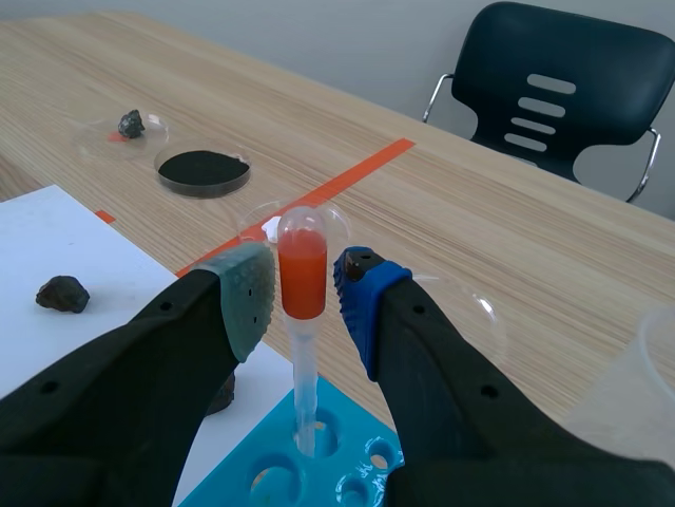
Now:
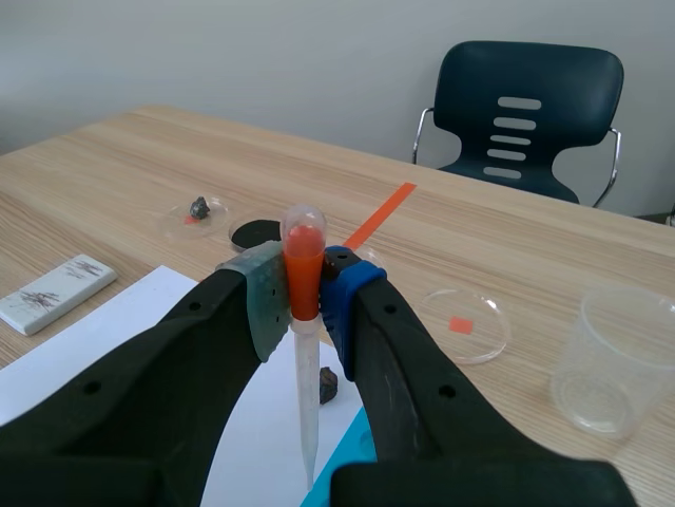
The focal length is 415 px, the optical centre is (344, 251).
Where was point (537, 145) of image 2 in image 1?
[562, 136]
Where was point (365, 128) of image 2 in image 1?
[375, 90]
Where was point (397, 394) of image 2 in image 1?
on the gripper
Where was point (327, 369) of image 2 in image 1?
hidden
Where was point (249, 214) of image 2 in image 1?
[192, 142]
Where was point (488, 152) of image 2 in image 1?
[506, 136]
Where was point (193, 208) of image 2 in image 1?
[122, 122]
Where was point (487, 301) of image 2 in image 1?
[480, 300]
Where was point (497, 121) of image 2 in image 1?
[522, 102]
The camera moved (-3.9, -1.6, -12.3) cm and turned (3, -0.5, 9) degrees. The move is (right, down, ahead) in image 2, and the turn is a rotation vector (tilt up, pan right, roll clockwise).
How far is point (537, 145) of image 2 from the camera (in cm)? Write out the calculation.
Same point in image 1: (562, 136)
Lens distortion: small
Without the rotation = (562, 136) rotated by (-3, 0.5, -9) degrees = (544, 126)
Disparity in y = 126 - 145 = -19 px
Pixels from centre = 126 - 251 = -125 px
Depth = (focal length * move down - pixels from centre * move ahead) / disparity = (415 * (-1.6) - (-125) * (-12.3)) / (-19) = (-664 - 1537.5) / (-19) = -2201.5 / (-19) = 115.9 cm
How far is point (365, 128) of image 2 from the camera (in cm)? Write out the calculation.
Same point in image 1: (375, 90)
Lens distortion: small
Without the rotation = (375, 90) rotated by (-3, 0.5, -9) degrees = (355, 111)
Disparity in y = 111 - 128 = -17 px
Pixels from centre = 111 - 251 = -140 px
Depth = (focal length * move down - pixels from centre * move ahead) / disparity = (415 * (-1.6) - (-140) * (-12.3)) / (-17) = (-664 - 1722) / (-17) = -2386 / (-17) = 140.4 cm
